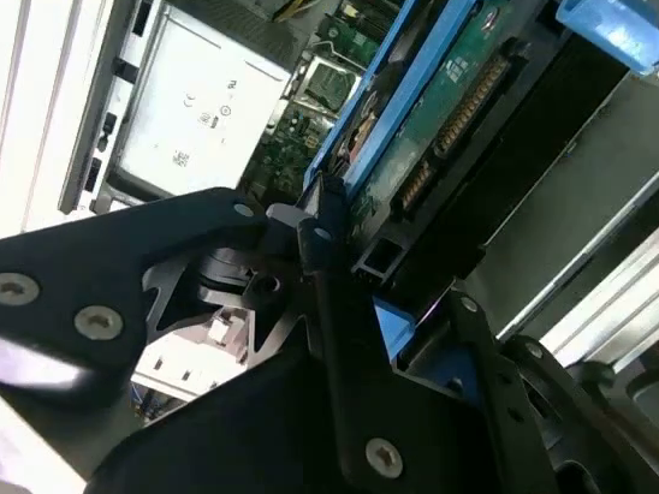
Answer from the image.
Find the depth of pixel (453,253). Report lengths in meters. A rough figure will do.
about 0.12 meters

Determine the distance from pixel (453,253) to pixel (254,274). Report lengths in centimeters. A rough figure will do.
about 5 centimeters

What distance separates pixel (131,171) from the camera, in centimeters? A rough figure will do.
about 33 centimeters

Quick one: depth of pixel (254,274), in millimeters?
about 110 millimeters

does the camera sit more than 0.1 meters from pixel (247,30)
yep

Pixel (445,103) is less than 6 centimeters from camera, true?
nope

